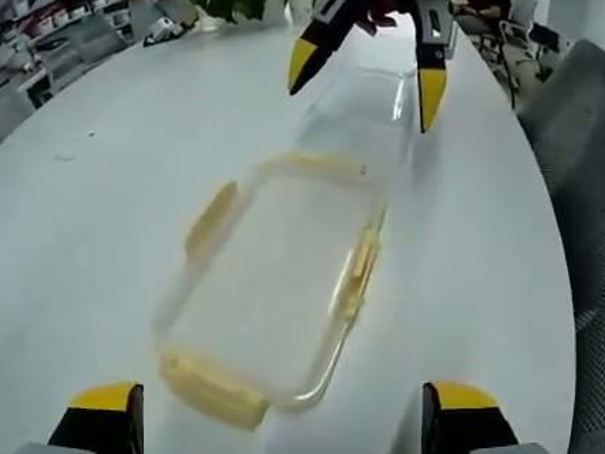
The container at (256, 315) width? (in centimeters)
10.8
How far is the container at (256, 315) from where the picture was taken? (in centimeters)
17.4
